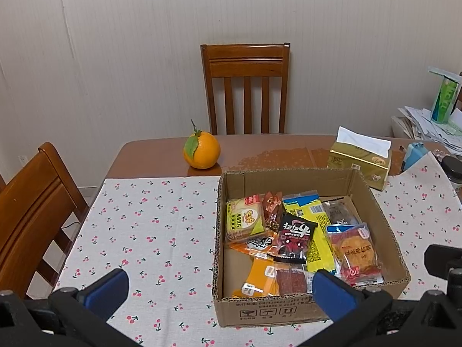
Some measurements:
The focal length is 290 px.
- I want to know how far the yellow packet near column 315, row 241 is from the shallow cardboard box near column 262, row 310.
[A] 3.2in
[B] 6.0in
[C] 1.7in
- B
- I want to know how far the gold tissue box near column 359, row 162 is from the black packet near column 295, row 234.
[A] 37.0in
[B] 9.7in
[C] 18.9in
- B
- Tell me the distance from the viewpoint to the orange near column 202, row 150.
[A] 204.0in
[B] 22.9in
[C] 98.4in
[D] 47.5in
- B
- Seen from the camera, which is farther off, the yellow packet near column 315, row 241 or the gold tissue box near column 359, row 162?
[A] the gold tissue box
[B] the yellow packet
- A
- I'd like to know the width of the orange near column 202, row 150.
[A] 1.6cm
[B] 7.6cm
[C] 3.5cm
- B
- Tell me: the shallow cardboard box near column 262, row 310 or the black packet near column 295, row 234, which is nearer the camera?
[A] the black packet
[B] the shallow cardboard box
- B
